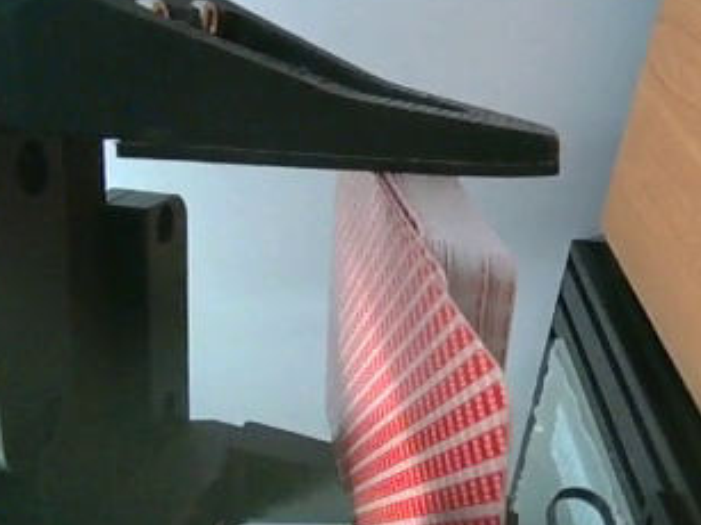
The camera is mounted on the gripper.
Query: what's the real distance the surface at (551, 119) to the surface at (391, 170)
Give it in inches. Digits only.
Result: 16.9
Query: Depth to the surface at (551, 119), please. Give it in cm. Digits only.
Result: 53.5
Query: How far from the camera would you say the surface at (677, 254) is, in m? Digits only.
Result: 0.406
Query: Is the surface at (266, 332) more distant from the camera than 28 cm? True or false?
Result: True
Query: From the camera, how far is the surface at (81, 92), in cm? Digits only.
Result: 12.2
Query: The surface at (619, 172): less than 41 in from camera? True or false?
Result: True
